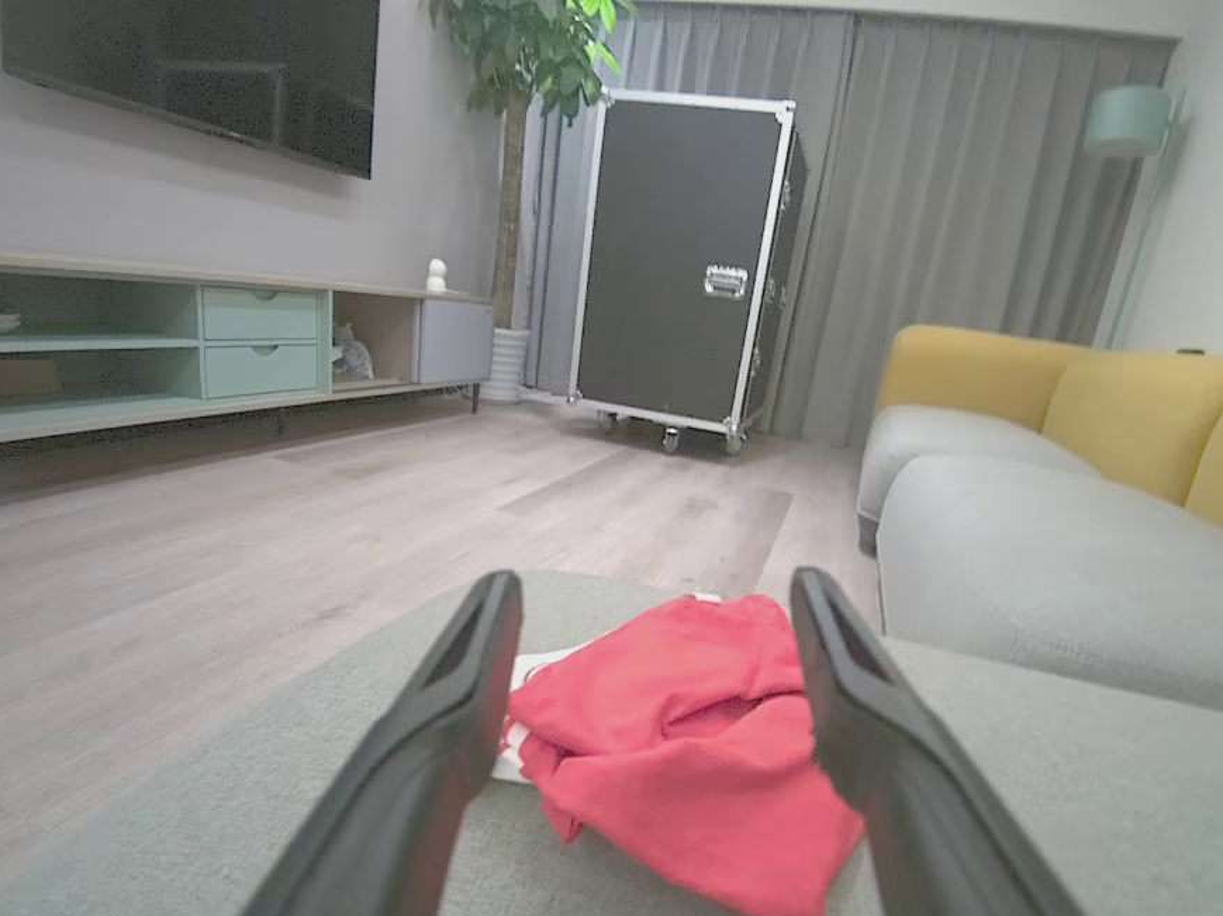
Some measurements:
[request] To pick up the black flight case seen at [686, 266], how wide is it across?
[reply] 0.74 meters.
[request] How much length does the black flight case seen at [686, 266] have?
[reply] 1.17 meters.
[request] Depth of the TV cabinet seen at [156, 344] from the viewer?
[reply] 1.60 meters.
